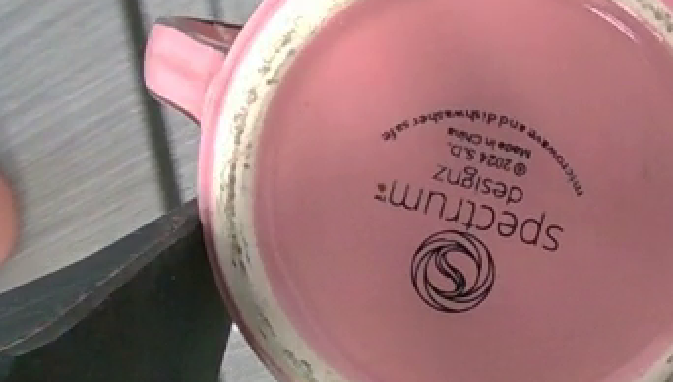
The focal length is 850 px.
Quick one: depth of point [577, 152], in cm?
11.2 centimetres
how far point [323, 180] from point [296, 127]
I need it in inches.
0.3 inches
